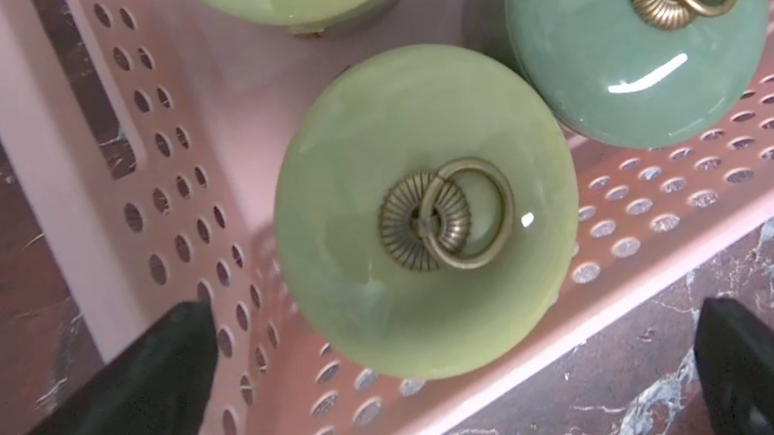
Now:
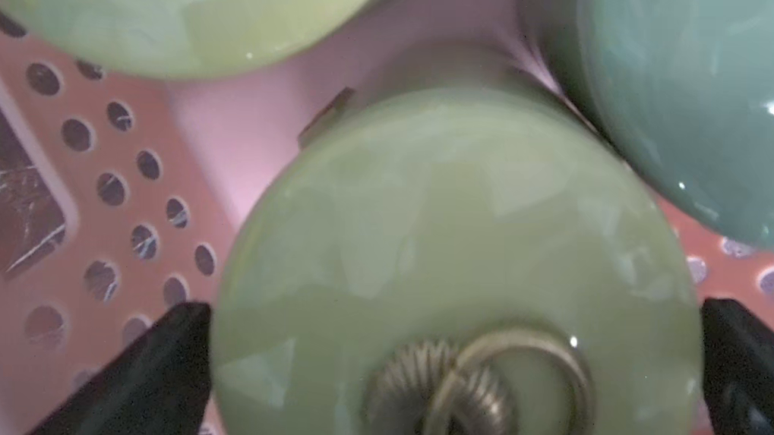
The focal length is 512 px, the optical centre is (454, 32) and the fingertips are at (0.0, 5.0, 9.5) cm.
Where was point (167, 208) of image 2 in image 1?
[193, 170]
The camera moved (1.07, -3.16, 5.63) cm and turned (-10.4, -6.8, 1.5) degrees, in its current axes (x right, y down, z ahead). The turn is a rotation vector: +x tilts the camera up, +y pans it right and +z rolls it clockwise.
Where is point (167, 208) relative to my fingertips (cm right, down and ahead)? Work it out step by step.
In image 1: (193, 170)
Lens distortion: small
With the camera's turn undone = (193, 170) rotated by (10.4, 6.8, -1.5) degrees = (274, 75)
Parallax in y = 75 - 208 = -133 px
Pixels from centre = 75 - 32 = 43 px
Depth = (focal length * move down - pixels from centre * move ahead) / parallax = (512 * (-3.16) - 43 * 5.63) / (-133) = (-1617.92 - 242.09) / (-133) = -1860.01 / (-133) = 14.0 cm
Right of the camera ~ -7.9 cm
Down from the camera ~ 4.5 cm
From the fingertips = (right, down, depth) - fingertips = (-7.9, 4.5, 14.0) - (0.0, 5.0, 9.5) = (-7.9, -0.5, 4.5) cm
Is that point where the fingertips would close? no
